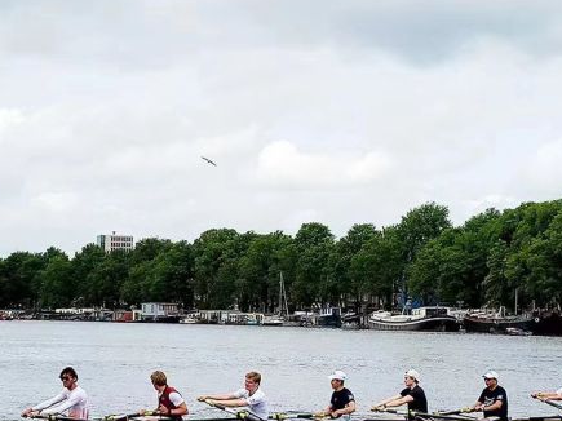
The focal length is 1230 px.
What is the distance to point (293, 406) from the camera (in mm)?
53331

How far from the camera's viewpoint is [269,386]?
2648 inches

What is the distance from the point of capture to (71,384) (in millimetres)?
32797

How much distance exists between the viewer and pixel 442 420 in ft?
119

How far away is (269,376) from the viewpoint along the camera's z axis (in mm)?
77370
